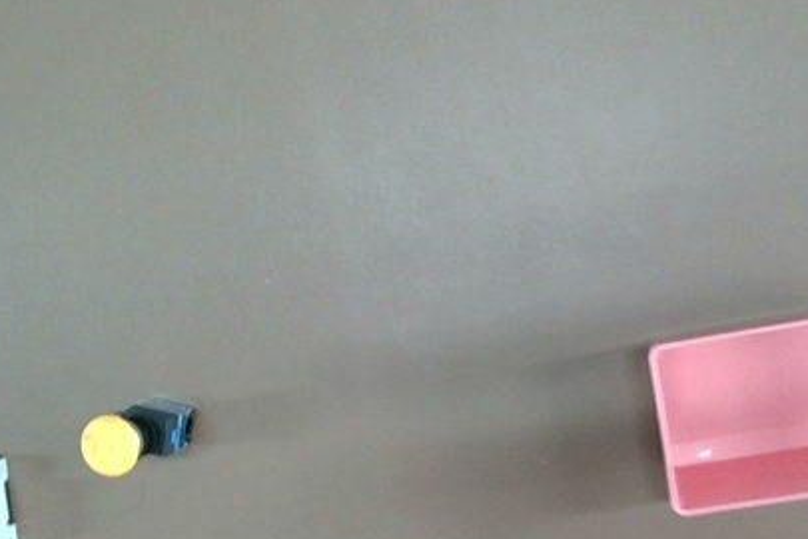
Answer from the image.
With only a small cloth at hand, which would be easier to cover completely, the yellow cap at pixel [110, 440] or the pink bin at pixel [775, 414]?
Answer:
the yellow cap
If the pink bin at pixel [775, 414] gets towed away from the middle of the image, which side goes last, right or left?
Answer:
left
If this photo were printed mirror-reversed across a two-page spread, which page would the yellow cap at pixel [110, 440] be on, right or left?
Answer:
right
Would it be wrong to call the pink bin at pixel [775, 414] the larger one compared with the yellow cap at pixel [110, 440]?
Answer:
no
